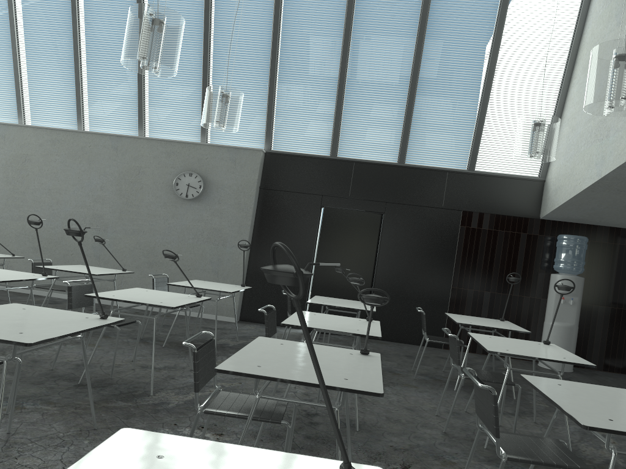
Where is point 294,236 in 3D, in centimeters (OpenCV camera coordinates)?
(-27, 3, 795)

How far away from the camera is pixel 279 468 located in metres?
1.33

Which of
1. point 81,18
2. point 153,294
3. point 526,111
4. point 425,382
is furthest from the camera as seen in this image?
point 81,18

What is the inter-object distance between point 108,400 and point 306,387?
5.49 ft

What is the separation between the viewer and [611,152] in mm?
5514

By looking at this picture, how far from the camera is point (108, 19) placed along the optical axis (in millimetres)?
7907

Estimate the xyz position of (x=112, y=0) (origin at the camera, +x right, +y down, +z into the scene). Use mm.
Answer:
(-2889, -3383, 7823)

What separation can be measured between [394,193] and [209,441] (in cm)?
663

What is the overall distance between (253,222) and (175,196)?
121 centimetres

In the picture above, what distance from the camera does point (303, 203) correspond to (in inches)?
313

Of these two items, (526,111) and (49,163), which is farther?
(49,163)

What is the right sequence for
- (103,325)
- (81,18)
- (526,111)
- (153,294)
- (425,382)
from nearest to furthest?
(103,325), (153,294), (425,382), (526,111), (81,18)

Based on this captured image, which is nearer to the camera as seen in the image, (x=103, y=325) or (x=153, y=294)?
(x=103, y=325)

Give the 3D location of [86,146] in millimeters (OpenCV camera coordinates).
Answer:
(-3410, -1330, 8162)

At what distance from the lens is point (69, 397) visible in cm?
365

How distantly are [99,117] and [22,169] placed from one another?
139cm

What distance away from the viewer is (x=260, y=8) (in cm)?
757

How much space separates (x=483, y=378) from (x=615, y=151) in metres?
2.98

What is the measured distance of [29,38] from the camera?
8.14m

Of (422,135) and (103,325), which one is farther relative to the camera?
(422,135)

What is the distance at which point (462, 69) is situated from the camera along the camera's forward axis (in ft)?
24.2

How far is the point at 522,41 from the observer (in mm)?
7152

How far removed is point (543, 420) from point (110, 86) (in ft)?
23.7
